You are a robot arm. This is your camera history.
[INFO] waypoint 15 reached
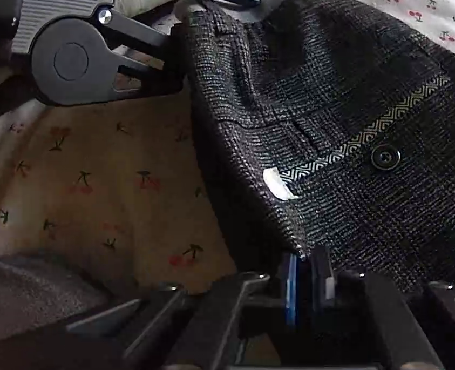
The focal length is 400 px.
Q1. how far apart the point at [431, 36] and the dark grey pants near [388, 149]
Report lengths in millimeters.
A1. Around 161 mm.

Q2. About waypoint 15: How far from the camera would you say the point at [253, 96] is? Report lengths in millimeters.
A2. Estimated at 195 mm.

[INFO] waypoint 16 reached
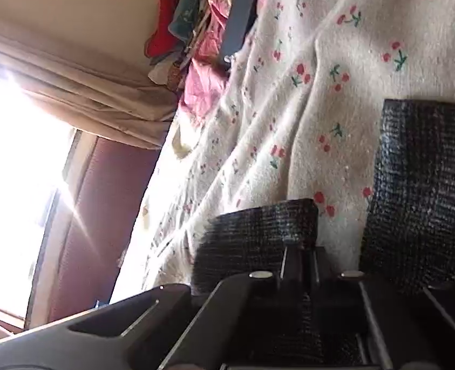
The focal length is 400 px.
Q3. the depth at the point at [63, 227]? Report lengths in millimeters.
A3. It's roughly 2174 mm from the lens.

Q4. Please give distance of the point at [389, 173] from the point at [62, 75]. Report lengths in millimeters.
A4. Around 2111 mm.

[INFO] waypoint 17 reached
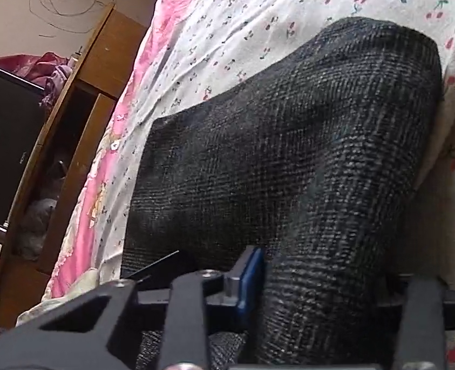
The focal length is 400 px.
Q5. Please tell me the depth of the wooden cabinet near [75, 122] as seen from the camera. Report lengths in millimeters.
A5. 1360 mm, roughly.

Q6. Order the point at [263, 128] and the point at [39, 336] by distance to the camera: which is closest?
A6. The point at [39, 336] is nearer.

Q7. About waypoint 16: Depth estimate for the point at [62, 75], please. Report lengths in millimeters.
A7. Close to 1943 mm.

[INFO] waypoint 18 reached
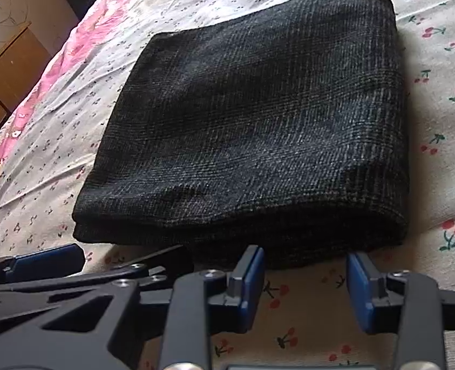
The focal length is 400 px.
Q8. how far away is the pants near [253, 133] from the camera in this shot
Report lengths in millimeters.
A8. The pants near [253, 133] sits about 234 mm away.

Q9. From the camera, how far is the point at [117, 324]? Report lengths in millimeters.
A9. The camera is 73 mm from the point at [117, 324].

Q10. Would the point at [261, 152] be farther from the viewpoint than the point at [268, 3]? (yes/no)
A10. no

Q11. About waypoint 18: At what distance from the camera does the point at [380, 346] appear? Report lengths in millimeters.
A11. Approximately 140 mm.

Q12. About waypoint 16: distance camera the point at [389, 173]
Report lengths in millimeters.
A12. 138 mm from the camera.

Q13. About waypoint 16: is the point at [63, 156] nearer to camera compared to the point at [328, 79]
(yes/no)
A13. no

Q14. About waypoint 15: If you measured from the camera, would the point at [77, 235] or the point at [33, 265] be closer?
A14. It looks like the point at [33, 265] is nearer.

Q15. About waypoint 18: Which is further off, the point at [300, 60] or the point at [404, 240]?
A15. Farther: the point at [300, 60]

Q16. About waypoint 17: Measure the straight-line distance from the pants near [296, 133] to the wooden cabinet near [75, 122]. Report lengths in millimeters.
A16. Around 1360 mm.

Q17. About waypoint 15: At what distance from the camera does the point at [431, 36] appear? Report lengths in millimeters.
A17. Somewhere near 277 mm.

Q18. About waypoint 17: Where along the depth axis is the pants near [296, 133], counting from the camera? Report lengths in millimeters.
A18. 144 mm, roughly.

